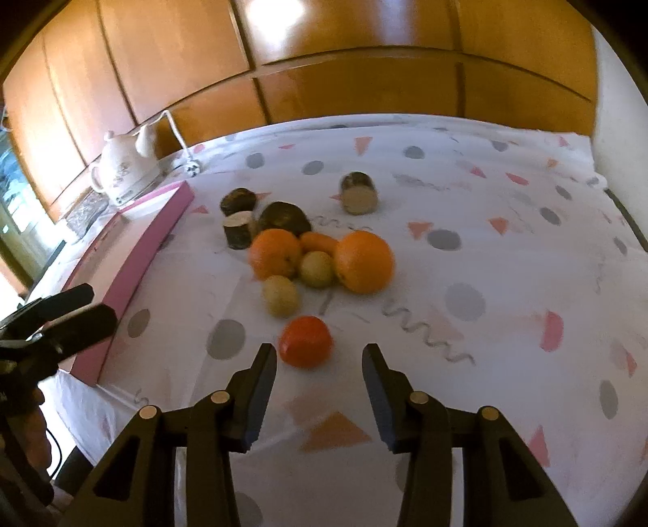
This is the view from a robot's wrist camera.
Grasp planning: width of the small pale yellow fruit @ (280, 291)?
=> About 22 millimetres
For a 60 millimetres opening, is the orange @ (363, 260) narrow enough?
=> Yes
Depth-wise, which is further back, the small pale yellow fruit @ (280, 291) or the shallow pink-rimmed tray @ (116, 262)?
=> The shallow pink-rimmed tray
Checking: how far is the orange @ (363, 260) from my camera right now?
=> About 147 millimetres
